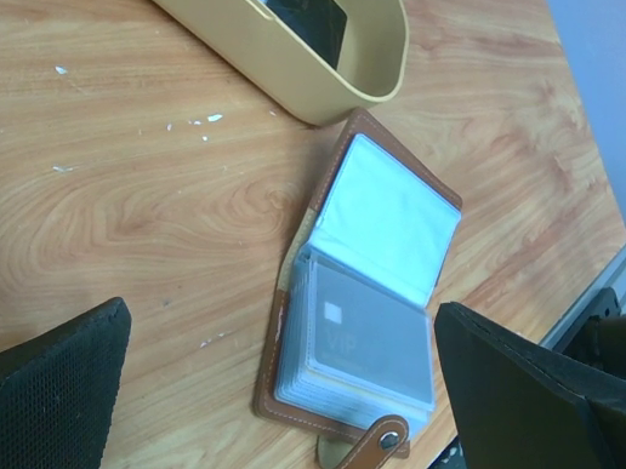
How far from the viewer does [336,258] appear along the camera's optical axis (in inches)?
10.14

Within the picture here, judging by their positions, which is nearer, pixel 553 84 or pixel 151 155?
pixel 151 155

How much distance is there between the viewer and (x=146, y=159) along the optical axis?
213mm

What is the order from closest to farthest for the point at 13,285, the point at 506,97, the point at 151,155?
the point at 13,285 → the point at 151,155 → the point at 506,97

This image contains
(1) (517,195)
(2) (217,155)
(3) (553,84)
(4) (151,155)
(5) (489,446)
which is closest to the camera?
(5) (489,446)

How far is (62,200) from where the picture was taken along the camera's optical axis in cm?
18.4

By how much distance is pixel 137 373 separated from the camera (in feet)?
0.616

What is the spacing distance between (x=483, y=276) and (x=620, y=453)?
328 mm

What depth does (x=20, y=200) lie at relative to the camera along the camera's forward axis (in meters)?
0.173

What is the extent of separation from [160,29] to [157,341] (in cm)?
13.8

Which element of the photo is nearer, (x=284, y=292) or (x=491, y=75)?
(x=284, y=292)

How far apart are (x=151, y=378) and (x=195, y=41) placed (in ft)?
0.510

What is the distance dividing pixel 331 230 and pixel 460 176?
0.181 metres

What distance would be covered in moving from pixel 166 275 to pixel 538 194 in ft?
1.315

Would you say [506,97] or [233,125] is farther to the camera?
[506,97]

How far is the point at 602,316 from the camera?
0.510 metres

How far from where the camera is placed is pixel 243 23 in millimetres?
233

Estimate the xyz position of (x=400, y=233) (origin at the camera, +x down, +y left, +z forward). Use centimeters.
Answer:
(0.0, -4.6, 27.8)

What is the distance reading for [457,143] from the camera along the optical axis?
1.344 ft

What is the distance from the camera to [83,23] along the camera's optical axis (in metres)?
0.206

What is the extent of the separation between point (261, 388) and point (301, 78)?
0.477 ft

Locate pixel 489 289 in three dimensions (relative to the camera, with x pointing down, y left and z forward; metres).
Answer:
(0.040, -0.129, 0.389)

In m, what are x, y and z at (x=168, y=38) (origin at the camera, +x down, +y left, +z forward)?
(-0.089, 0.066, 0.235)
